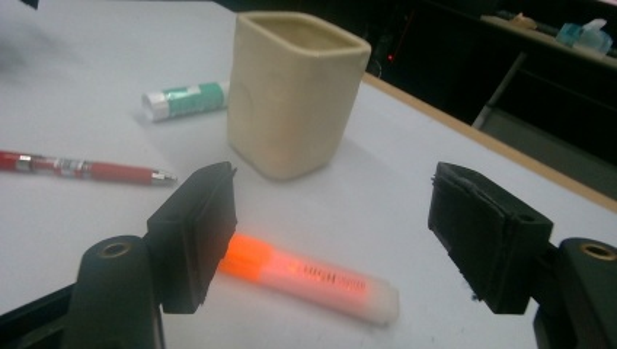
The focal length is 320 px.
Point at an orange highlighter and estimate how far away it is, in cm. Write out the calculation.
Location: (352, 293)
Endpoints: (305, 298), (318, 261)
Span in pixels = √((318 - 305)² + (298 - 261)²) = 39 px
True span ≈ 2.1 cm
Depth = focal length × true span / span in pixels = 320 × 2.1 / 39 = 17.2 cm
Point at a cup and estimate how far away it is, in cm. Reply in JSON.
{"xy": [300, 60], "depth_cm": 19.2}
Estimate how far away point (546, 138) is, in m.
1.421
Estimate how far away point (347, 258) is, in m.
0.214
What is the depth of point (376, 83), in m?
0.549
